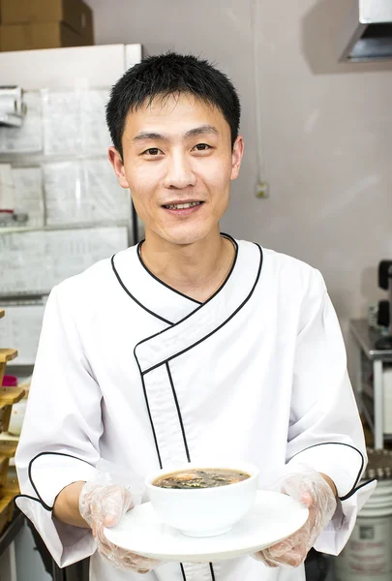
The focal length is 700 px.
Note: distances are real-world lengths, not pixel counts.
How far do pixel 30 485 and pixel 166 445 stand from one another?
232 millimetres

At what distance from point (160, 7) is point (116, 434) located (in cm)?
296

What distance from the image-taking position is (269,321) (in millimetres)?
1229

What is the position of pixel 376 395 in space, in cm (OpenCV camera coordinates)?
(72, 42, 277)

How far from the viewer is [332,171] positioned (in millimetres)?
3646

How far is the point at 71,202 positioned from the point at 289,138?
1.43 metres

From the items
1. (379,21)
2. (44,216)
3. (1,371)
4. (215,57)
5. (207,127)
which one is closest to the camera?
(207,127)

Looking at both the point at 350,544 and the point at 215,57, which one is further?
the point at 215,57

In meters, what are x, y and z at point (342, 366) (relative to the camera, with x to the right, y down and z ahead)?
(0.26, 0.13, 1.22)

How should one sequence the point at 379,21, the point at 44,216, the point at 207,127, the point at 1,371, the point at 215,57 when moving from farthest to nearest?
the point at 215,57
the point at 44,216
the point at 379,21
the point at 1,371
the point at 207,127

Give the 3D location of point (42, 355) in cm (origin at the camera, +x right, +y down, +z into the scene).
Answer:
(-26, 11, 119)

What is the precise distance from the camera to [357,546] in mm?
2250

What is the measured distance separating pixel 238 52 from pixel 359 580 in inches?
101

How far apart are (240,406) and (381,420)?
1746 millimetres

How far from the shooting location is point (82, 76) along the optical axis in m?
2.63

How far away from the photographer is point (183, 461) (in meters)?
1.17

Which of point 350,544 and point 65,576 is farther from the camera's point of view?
point 350,544

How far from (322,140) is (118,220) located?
1449 millimetres

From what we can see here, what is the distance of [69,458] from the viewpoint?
1136 mm

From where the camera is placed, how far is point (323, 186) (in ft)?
12.0

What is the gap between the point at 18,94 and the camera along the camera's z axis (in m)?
2.59

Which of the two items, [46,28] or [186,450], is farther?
[46,28]

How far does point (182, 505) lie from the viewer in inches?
33.3
